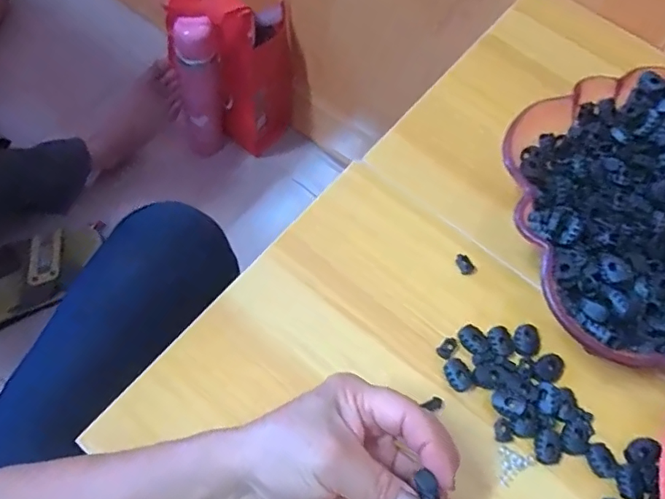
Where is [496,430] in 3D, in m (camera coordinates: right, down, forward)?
(0.109, 0.121, 0.359)

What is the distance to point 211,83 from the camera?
35.35 inches

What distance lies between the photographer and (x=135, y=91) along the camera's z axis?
88.2cm

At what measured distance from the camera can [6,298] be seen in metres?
0.81

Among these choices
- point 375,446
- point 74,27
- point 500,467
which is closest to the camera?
point 375,446

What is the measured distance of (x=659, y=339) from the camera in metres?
0.36

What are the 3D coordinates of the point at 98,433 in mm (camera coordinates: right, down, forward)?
(-152, 119, 326)

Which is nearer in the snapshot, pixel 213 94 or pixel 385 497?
pixel 385 497

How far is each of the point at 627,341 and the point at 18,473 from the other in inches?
14.66

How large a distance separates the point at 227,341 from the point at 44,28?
1.11 m

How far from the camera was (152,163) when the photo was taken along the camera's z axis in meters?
0.96

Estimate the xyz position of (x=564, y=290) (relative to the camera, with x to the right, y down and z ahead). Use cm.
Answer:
(15.0, 2.7, 35.6)

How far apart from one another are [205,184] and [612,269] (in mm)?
790

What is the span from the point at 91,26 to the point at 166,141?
1.712 feet

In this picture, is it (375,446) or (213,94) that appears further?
(213,94)

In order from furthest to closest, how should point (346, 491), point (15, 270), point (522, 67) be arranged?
1. point (15, 270)
2. point (522, 67)
3. point (346, 491)

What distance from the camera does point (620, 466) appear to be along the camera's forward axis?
35.7cm

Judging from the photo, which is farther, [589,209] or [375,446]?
[589,209]

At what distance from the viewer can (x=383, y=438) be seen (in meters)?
0.30

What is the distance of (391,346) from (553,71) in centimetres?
30.7

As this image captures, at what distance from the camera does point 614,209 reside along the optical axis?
1.340 ft

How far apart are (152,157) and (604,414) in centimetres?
82.5

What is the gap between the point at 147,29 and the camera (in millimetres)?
1339
